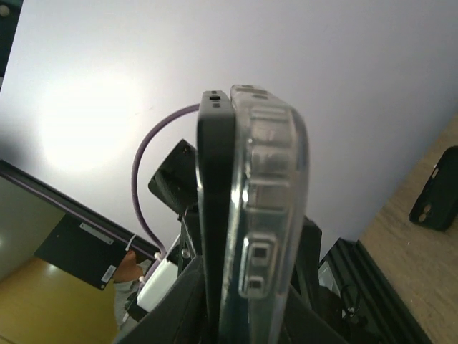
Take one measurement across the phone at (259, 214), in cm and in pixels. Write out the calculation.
Real size ~ 1.5 cm
Opposite edges: (229, 213), (303, 217)
Apparent size = sqrt((303 - 229)**2 + (217 - 213)**2) = 74 px
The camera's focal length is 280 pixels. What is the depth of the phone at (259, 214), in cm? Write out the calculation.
Depth = focal length * real size / apparent size = 280 * 1.5 / 74 = 5.7 cm
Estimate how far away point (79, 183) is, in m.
0.747
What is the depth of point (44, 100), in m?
0.683
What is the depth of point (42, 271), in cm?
314.1
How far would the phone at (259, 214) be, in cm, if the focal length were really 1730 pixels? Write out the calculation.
Depth = focal length * real size / apparent size = 1730 * 1.5 / 74 = 35.1 cm
